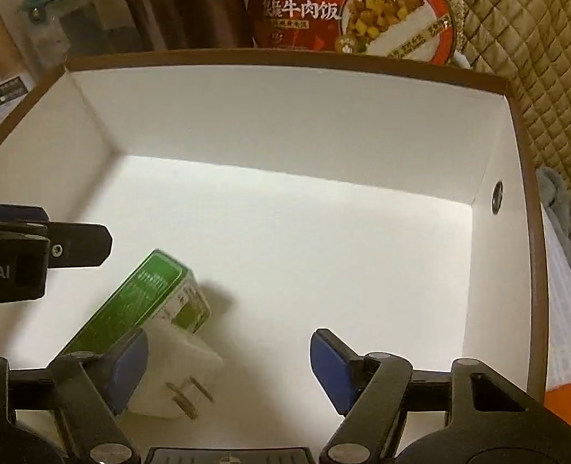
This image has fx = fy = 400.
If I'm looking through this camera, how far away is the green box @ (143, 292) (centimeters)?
The green box @ (143, 292) sits about 21.8 cm away.

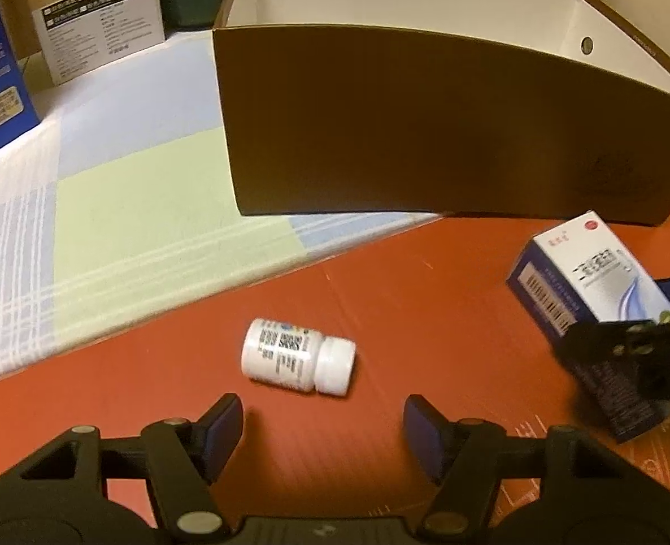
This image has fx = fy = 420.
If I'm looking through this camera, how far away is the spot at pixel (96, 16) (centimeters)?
The spot at pixel (96, 16) sits about 31.3 cm away.

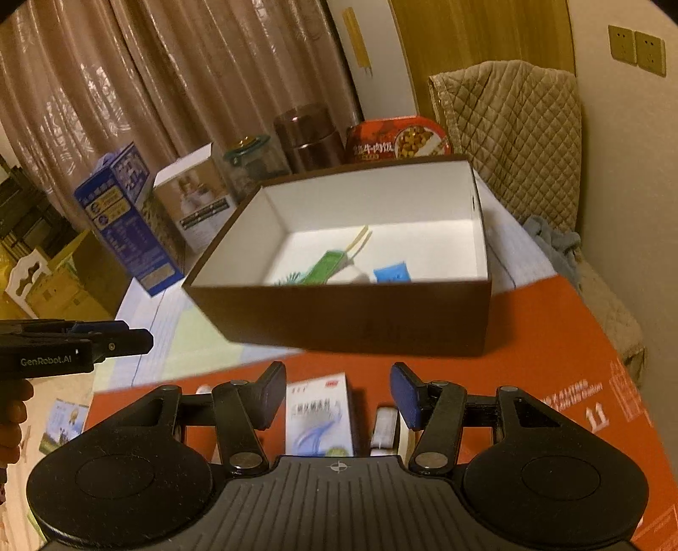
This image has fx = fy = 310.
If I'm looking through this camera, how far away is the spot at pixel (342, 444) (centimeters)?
The spot at pixel (342, 444) sits about 25.7 cm away.

